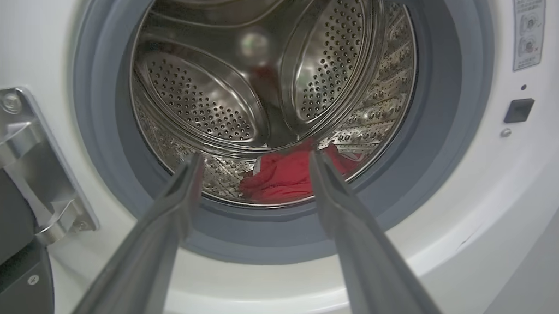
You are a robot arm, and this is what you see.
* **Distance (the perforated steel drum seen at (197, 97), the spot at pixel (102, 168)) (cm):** 41.1
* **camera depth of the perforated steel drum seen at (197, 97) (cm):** 60.2
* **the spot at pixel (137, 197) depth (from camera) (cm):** 24.3
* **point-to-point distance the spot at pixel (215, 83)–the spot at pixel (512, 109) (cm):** 50.1
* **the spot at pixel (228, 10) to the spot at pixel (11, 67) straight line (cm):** 40.6
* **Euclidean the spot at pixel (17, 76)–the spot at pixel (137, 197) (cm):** 13.1
